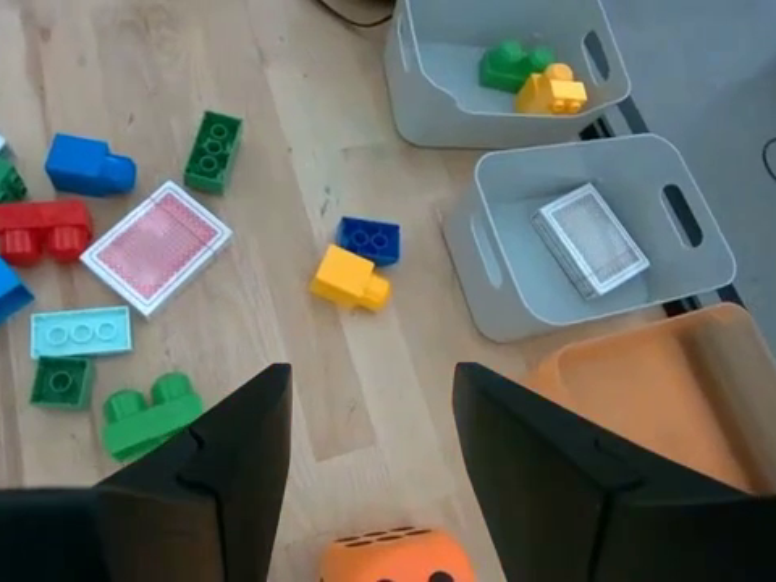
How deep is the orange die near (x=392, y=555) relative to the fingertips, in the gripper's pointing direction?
roughly 120mm
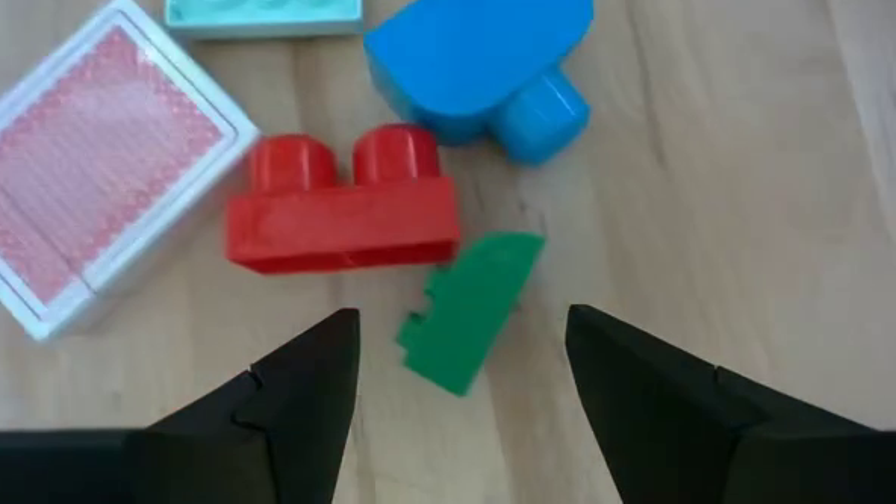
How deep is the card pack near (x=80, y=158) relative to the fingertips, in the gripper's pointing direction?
roughly 50mm
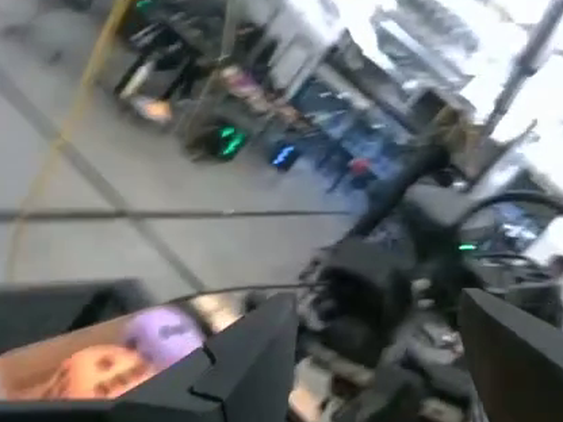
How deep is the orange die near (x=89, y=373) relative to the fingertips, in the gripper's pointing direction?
roughly 231mm
